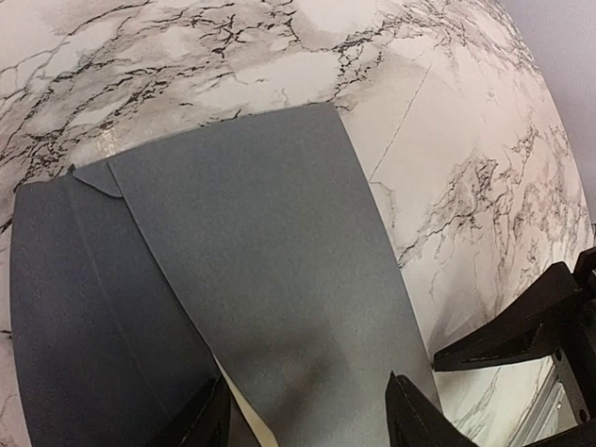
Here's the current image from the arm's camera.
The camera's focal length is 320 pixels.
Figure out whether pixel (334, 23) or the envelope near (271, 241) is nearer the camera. The envelope near (271, 241)
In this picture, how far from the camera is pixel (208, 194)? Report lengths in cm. 10.2cm
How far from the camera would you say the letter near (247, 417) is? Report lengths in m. 0.095m
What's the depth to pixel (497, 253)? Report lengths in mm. 183mm
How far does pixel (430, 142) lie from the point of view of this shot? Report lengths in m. 0.165m
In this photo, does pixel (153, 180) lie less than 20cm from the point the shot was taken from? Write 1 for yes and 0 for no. 1
